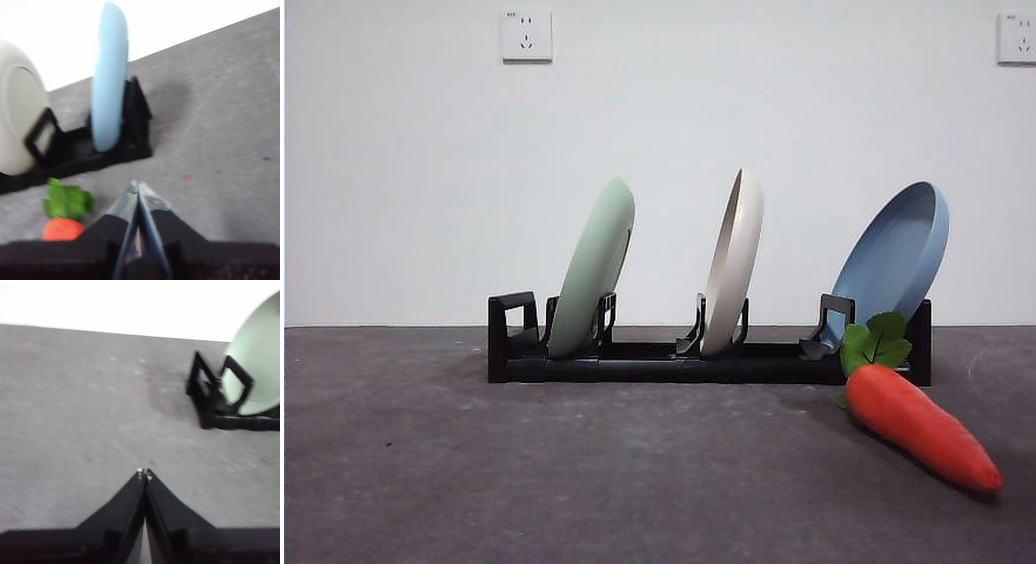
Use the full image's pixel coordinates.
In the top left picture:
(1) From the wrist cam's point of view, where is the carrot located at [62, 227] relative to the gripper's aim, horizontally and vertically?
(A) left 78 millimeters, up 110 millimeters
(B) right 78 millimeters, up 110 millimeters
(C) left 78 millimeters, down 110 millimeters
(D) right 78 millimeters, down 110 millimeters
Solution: C
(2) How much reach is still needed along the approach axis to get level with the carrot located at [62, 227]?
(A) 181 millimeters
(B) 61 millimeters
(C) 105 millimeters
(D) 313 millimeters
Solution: C
